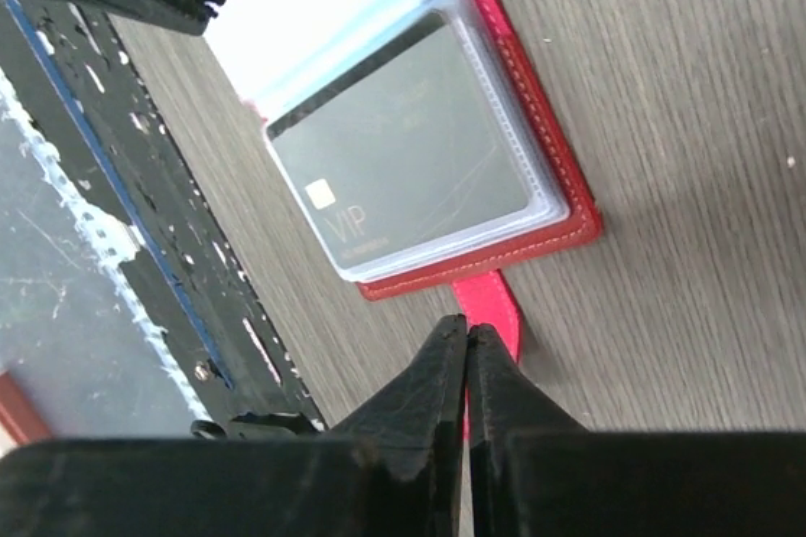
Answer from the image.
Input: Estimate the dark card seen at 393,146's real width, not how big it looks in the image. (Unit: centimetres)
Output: 5.4 cm
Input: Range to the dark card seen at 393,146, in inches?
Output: 7.0 in from the camera.
